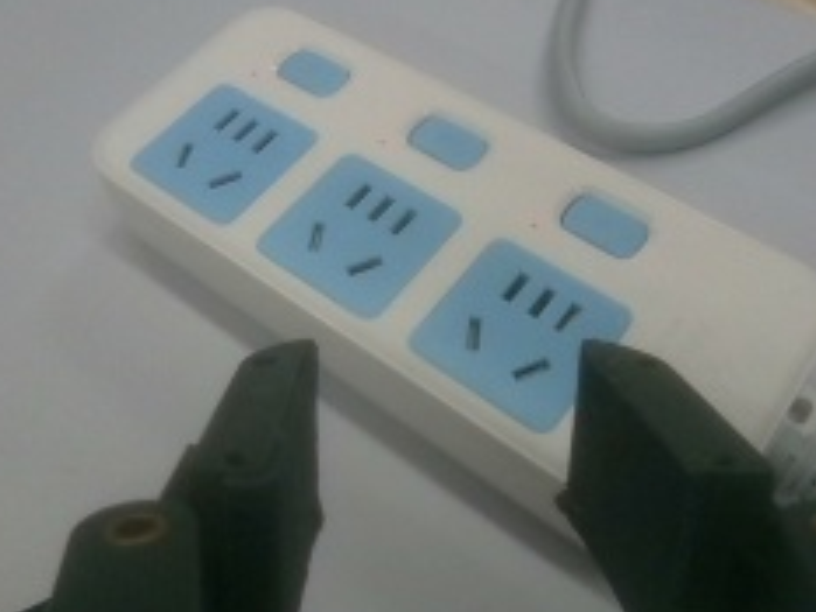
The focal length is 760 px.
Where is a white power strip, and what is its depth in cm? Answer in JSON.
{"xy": [425, 239], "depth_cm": 16.7}
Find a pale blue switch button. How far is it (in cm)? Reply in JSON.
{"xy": [600, 222], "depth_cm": 16.6}
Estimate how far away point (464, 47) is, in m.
0.24
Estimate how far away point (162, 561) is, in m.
0.07
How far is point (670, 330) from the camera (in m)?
0.15
